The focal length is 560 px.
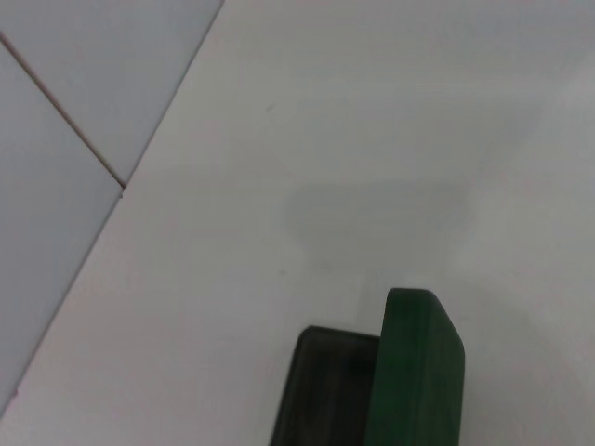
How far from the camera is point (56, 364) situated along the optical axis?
0.313m

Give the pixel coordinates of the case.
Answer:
(329, 390)

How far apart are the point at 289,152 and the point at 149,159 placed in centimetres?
9.7

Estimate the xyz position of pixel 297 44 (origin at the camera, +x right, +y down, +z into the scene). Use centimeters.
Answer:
(0.5, -13.0, 40.7)

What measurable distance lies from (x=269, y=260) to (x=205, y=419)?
89mm

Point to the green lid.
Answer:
(417, 372)

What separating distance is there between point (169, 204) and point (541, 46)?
0.249 metres

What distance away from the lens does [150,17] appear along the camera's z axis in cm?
38.0

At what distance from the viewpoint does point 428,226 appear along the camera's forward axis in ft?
0.998

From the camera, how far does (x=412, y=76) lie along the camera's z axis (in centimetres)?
36.4

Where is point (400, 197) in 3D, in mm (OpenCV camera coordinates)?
(61, -16, 318)

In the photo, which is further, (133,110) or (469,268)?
(133,110)

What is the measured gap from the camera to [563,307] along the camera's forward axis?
0.265m

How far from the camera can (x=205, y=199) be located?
35.1cm

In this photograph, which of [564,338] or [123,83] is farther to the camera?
[123,83]

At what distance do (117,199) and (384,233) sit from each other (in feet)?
0.576

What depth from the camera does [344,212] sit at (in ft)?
1.055

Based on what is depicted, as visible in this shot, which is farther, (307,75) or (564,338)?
(307,75)

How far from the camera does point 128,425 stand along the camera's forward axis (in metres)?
0.285
